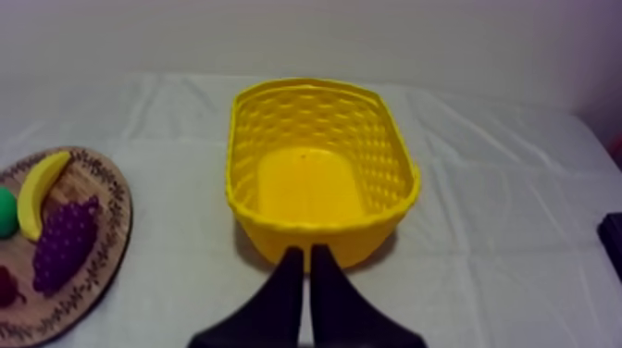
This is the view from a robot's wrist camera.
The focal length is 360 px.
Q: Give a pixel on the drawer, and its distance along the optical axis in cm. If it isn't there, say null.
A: null
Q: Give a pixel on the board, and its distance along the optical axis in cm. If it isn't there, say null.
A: 97,279, 31.5 centimetres
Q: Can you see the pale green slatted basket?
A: No.
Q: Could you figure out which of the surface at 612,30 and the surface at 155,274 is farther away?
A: The surface at 612,30.
